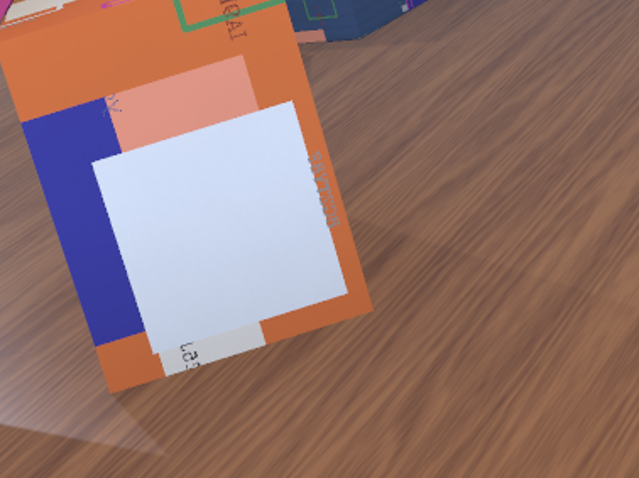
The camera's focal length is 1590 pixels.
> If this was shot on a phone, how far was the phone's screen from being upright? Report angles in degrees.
19°
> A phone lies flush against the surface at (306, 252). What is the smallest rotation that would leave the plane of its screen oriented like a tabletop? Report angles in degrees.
90°
